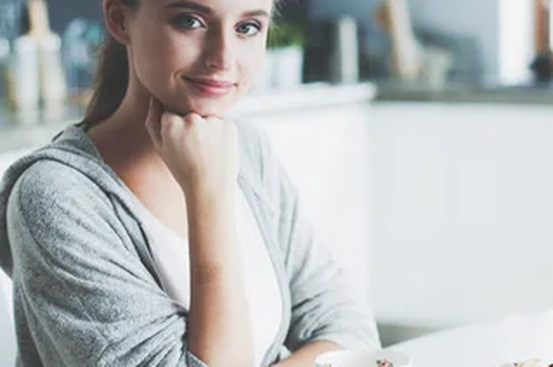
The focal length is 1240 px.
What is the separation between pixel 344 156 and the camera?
3752 mm

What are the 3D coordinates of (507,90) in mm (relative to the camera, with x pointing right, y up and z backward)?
(667, 269, -3546)

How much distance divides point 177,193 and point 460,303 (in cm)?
244

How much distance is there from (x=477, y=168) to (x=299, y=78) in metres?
0.62

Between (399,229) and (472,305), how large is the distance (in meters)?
0.33

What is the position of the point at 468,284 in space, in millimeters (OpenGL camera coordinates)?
(589, -311, -3759)

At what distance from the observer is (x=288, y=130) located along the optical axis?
3.52m

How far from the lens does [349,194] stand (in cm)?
381

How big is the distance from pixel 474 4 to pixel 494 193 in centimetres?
73

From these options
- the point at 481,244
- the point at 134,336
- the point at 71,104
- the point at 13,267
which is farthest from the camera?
the point at 481,244

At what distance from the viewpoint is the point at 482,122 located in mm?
3634

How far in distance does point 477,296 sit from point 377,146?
0.56 metres

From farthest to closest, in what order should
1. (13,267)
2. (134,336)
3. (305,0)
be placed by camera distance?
(305,0)
(13,267)
(134,336)

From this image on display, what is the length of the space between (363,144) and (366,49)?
19.7 inches

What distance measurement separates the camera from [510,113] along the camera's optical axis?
11.8 ft

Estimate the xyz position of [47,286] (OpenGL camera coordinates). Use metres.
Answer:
(-0.24, -0.11, -1.29)

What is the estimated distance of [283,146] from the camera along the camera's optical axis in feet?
11.5

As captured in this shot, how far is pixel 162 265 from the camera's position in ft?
4.59

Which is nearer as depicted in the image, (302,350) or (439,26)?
(302,350)

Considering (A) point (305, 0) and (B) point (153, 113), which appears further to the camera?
(A) point (305, 0)

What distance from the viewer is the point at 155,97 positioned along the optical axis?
1.45m

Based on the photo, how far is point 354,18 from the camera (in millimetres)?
4282

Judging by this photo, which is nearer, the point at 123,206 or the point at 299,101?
the point at 123,206
